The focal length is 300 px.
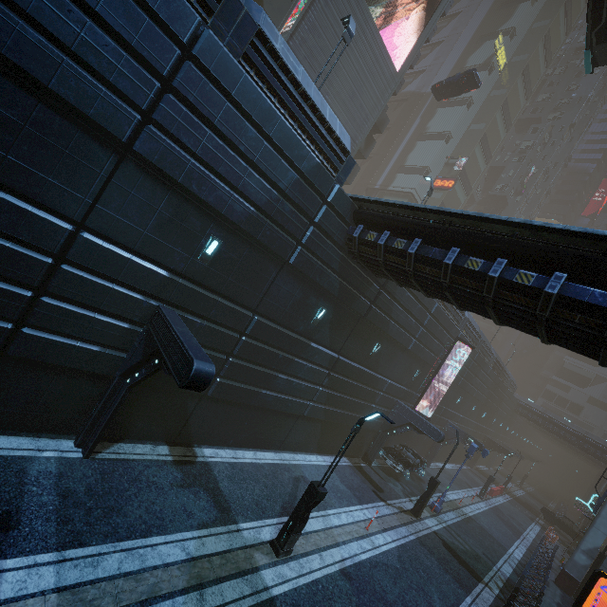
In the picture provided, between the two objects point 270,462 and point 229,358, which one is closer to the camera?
point 229,358

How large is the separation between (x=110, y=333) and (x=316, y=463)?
43.4ft

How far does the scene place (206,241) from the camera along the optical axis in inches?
381

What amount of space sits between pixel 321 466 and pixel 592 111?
82.7 meters

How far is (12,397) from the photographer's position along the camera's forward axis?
8.15m

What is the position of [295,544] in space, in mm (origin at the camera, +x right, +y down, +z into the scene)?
(-280, 8388, 10547)

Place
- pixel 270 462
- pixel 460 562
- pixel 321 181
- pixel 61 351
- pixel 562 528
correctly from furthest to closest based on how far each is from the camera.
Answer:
1. pixel 562 528
2. pixel 460 562
3. pixel 270 462
4. pixel 321 181
5. pixel 61 351

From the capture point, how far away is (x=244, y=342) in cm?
1177

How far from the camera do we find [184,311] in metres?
10.1

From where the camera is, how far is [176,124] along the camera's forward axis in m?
7.89

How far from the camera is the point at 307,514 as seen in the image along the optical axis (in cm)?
1003

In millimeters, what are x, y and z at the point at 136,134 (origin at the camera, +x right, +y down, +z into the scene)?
(-4307, -4356, 7809)

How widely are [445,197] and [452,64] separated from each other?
23859 mm

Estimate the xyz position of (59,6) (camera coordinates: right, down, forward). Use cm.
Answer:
(-485, -590, 602)

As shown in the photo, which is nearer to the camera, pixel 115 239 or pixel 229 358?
pixel 115 239

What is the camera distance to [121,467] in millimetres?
9445

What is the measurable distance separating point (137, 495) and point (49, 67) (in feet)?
35.4

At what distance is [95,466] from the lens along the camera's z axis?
8.95 m

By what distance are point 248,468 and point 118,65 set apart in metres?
14.1

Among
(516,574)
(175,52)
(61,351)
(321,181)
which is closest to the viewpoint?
(175,52)

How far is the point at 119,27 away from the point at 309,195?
6.50 metres

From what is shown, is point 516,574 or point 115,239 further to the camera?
point 516,574

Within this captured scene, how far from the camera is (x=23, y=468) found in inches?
304
